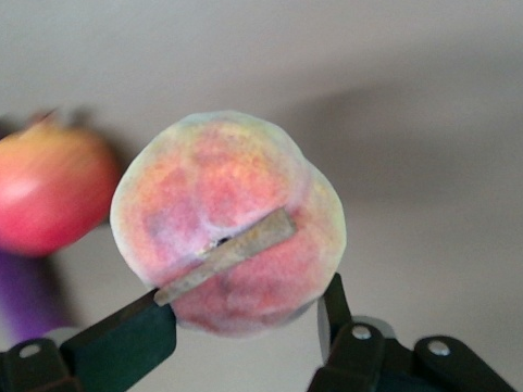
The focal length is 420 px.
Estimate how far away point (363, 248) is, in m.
0.309
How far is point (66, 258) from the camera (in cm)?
31.4
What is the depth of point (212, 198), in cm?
11.6
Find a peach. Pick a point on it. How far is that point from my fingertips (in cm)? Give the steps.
Where the fingertips would meet: pixel (246, 293), depth ≈ 16.4 cm
Peach: pixel (218, 171), depth ≈ 11.7 cm
Forward = object depth − fingertip depth = 11.7 − 16.4 = -4.7 cm
Right of the fingertips ≈ -0.5 cm
Down from the fingertips ≈ -5.1 cm
Distance = √(forward² + right² + down²) = √((-4.7)² + (-0.5)² + (-5.1)²) = 7.0 cm
